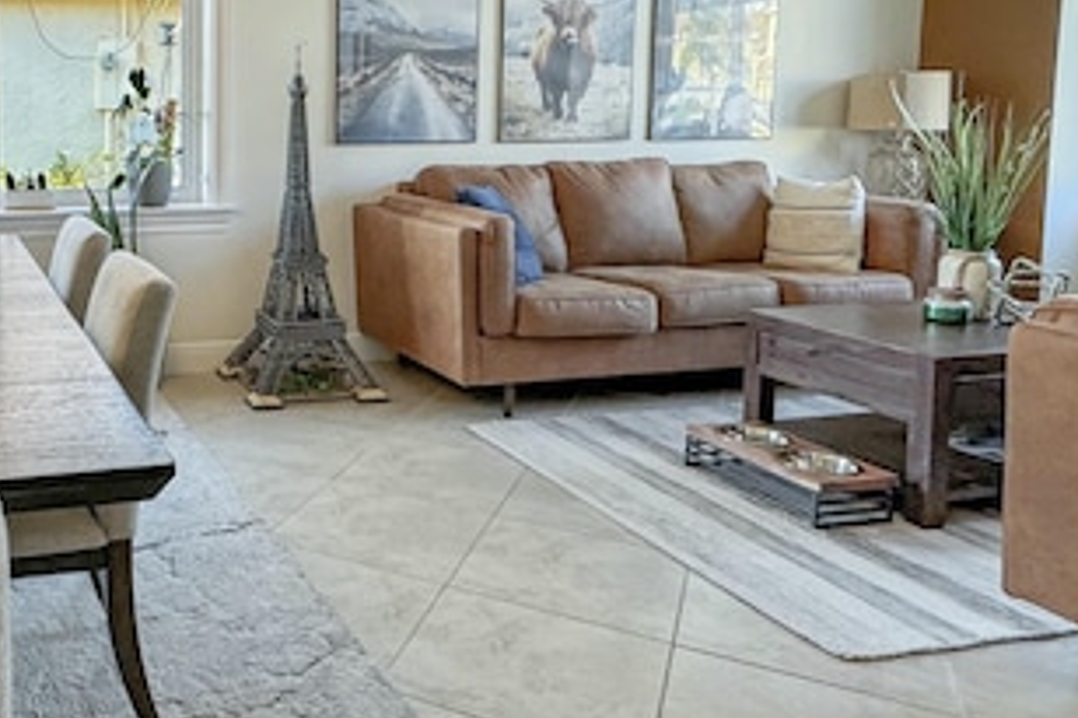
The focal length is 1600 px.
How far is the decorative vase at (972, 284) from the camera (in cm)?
488.3
